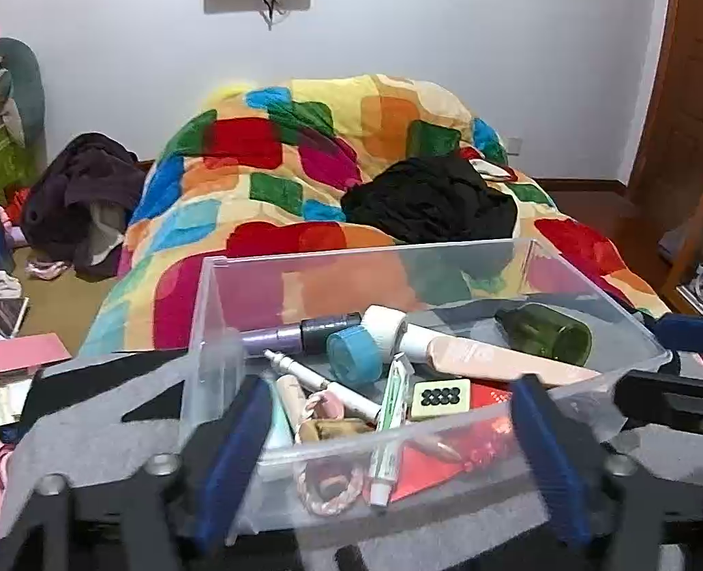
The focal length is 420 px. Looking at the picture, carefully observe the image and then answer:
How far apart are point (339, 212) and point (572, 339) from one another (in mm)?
575

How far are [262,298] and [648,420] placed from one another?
0.24 metres

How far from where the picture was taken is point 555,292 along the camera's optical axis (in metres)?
0.30

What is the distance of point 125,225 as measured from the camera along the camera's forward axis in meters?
0.82

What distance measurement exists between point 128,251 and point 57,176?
326mm

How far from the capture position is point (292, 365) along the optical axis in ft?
0.88

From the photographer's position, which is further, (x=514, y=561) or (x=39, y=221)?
(x=39, y=221)

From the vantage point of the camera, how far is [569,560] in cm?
15.8

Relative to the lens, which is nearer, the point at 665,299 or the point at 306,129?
the point at 306,129

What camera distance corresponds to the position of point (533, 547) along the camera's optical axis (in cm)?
16.9

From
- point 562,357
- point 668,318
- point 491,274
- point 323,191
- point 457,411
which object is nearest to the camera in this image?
point 668,318

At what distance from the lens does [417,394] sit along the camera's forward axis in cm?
24.0

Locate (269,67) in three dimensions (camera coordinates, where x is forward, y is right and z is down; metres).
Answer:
(1.503, -0.347, -0.867)

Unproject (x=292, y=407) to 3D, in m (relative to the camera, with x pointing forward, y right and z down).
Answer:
(0.239, -0.036, 0.072)

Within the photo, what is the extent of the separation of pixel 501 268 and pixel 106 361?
328 millimetres

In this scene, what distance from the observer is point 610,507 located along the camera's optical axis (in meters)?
0.06

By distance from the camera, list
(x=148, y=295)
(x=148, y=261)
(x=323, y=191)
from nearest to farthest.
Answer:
(x=148, y=295) → (x=148, y=261) → (x=323, y=191)

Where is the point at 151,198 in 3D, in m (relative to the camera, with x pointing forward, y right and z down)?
(0.720, -0.382, -0.160)

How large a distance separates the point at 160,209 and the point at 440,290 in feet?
1.90

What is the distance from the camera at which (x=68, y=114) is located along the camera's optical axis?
1364 millimetres

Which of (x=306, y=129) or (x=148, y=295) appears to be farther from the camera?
(x=306, y=129)

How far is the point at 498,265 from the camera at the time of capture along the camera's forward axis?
32.2 cm

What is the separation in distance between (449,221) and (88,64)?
5.185ft
